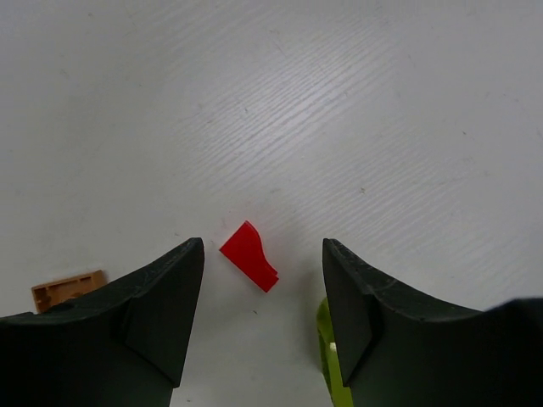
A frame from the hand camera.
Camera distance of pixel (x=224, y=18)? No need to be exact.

172 mm

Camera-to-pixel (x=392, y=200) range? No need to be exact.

178 mm

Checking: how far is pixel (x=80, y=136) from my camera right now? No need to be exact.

171 mm

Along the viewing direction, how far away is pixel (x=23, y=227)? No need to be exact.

172 mm

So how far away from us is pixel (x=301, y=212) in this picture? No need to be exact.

177 mm

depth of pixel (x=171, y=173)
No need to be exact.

174 mm

